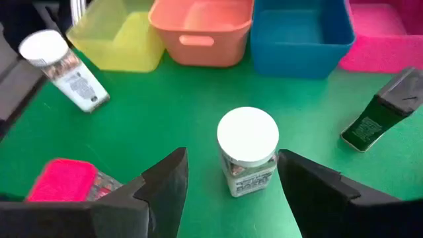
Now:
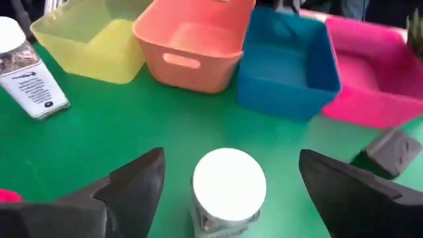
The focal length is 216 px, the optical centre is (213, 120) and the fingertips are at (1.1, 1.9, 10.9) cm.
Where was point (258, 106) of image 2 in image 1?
[274, 71]
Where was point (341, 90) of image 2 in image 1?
[355, 40]
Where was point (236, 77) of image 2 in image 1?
[249, 46]
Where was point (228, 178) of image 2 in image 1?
[245, 131]
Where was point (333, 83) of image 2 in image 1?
[348, 35]
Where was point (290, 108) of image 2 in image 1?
[306, 67]
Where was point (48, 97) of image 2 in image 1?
[93, 93]
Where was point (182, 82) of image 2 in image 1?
[200, 61]
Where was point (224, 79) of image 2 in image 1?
[238, 51]
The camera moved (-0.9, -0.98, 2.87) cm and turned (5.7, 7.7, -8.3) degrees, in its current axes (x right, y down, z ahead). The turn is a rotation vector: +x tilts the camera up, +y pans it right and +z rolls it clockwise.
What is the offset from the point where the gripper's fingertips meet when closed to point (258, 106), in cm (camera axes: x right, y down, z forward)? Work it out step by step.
Same point in image 1: (274, 71)
Lens distortion: small
With the camera's turn undone = (274, 71) rotated by (-5.7, -7.7, 8.3) degrees = (248, 101)
Shift in x = 248 - 258 = -10 px
Pixels from centre = 248 - 213 = 35 px
Depth = (focal length * move right - pixels from centre * move ahead) / shift = (216 * (-0.9) - 35 * 2.87) / (-10) = (-194.4 - 100.45) / (-10) = -294.85 / (-10) = 29.5 cm
Right of the camera = (x - centre x) * depth / focal length = (258 - 213) * 29.5 / 216 = 6.1 cm
Down from the camera = (y - centre y) * depth / focal length = (106 - 120) * 29.5 / 216 = -1.9 cm
Offset = (right, down, depth) - fingertips = (6.1, -1.9, 29.5) - (1.1, 1.9, 10.9) = (5.0, -3.8, 18.6) cm
Between the fingers? no
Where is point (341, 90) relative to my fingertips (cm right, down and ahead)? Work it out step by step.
Same point in image 1: (355, 40)
Lens distortion: small
With the camera's turn undone = (355, 40) rotated by (-5.7, -7.7, 8.3) degrees = (321, 86)
Shift in x = 321 - 341 = -20 px
Pixels from centre = 321 - 213 = 108 px
Depth = (focal length * move right - pixels from centre * move ahead) / shift = (216 * (-0.9) - 108 * 2.87) / (-20) = (-194.4 - 309.96) / (-20) = -504.36 / (-20) = 25.2 cm
Right of the camera: about 15.1 cm
Down from the camera: about -3.6 cm
Offset = (right, down, depth) - fingertips = (15.1, -3.6, 25.2) - (1.1, 1.9, 10.9) = (14.0, -5.5, 14.3) cm
Between the fingers? no
